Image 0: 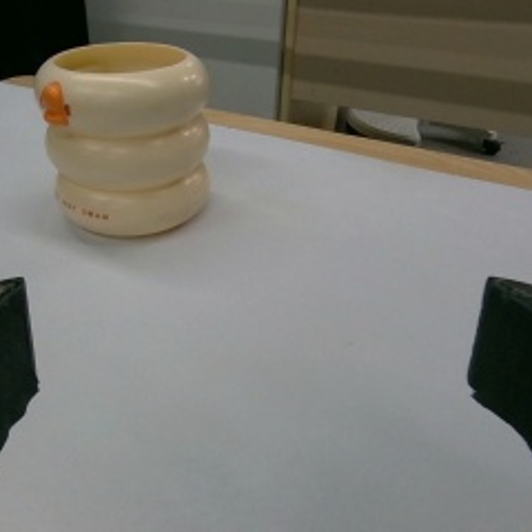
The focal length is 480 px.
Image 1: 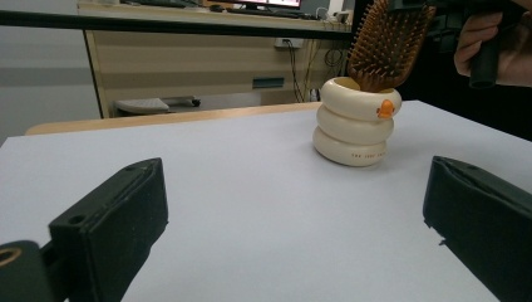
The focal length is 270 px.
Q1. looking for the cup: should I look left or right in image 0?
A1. left

